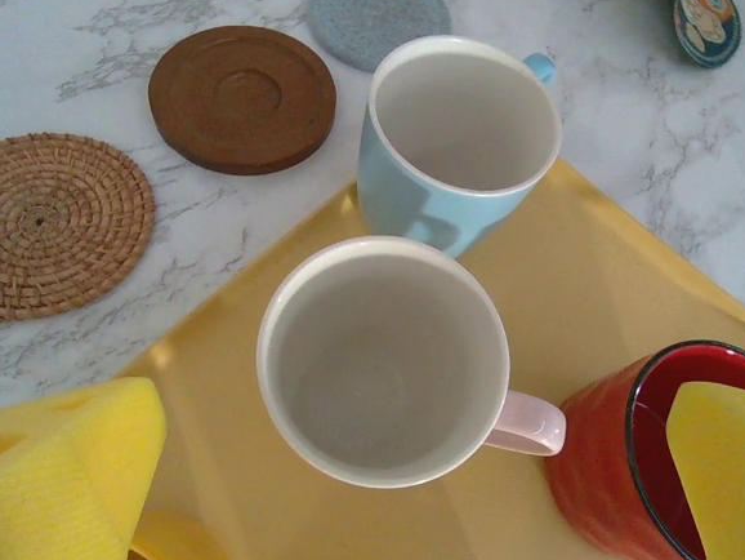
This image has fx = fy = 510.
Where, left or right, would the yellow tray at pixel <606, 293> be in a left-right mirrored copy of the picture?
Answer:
Left
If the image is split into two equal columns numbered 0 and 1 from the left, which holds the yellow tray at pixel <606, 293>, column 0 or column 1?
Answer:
Column 1
